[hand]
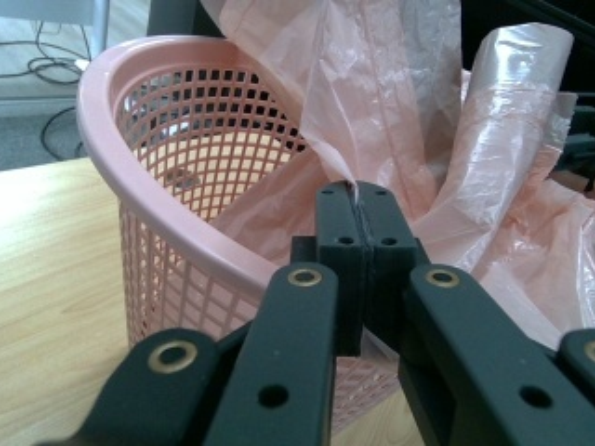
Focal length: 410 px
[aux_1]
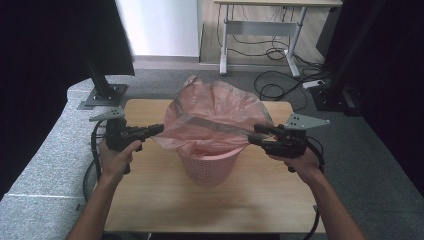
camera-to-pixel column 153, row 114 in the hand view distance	25.5 centimeters
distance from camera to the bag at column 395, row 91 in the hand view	16.9 centimeters
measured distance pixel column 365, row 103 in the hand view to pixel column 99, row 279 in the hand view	34.6 centimeters
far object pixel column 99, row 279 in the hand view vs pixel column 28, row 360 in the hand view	pixel column 99, row 279 in the hand view
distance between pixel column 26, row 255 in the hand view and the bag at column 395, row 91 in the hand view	39.1 centimeters
